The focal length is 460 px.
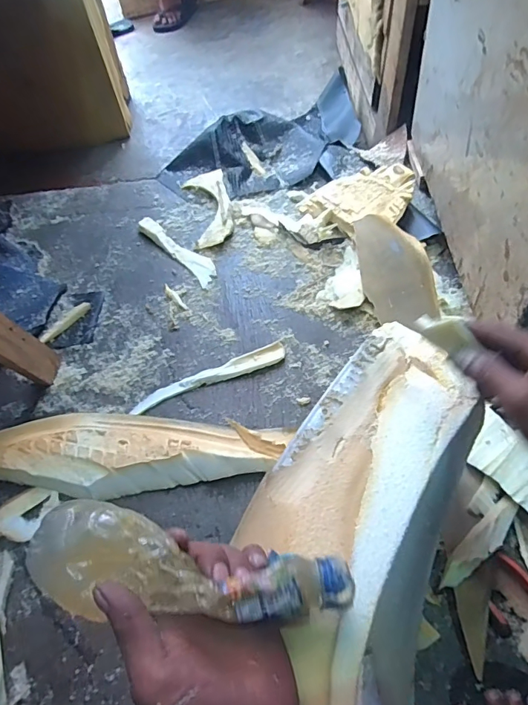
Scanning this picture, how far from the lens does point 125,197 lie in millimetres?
1011

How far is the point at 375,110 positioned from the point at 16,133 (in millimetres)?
932

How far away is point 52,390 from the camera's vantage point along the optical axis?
29.91 inches

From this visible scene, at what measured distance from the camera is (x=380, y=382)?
1.540 feet

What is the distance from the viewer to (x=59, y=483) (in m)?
0.653

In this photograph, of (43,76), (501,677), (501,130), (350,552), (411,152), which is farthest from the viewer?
(43,76)

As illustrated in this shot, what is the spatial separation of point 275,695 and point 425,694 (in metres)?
0.345

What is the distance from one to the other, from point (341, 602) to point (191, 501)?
38.9 centimetres

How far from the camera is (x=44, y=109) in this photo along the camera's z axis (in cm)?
122.3

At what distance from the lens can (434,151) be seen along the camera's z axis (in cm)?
83.5

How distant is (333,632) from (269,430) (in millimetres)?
368

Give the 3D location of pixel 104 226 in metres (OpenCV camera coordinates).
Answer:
(-0.332, -0.262, 0.970)

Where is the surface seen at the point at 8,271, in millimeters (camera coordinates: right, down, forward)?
(-486, -154, 886)

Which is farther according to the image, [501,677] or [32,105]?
[32,105]

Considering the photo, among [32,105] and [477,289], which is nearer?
[477,289]

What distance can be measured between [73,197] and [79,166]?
0.336 metres

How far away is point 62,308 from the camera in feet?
2.785

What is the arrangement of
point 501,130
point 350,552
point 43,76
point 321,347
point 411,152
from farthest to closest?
point 43,76 > point 411,152 > point 321,347 > point 501,130 > point 350,552

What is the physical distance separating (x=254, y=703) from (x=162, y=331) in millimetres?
629

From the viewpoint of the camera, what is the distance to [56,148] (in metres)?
1.301

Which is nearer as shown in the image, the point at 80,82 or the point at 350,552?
the point at 350,552

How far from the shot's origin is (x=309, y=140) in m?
1.015

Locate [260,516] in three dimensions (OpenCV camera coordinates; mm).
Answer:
(-3, 133, 373)
